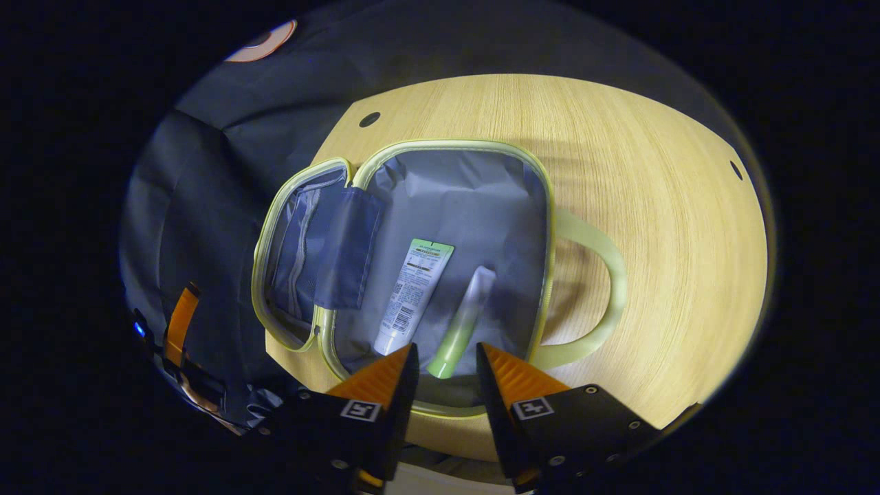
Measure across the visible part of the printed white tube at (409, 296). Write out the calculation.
True span ≈ 4.1 cm
Opposite edges: (392, 290), (427, 304)
Span in the image = √((427 - 392)² + (304 - 290)²) = 38 px
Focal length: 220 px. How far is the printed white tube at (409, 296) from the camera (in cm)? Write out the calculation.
Distance = focal length · true span / span in the image = 220 · 4.1 / 38 = 23.7 cm
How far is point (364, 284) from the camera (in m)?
0.257
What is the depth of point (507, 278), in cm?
20.8
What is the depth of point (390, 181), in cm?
26.9
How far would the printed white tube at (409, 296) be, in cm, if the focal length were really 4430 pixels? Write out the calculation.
Distance = focal length · true span / span in the image = 4430 · 4.1 / 38 = 478.0 cm
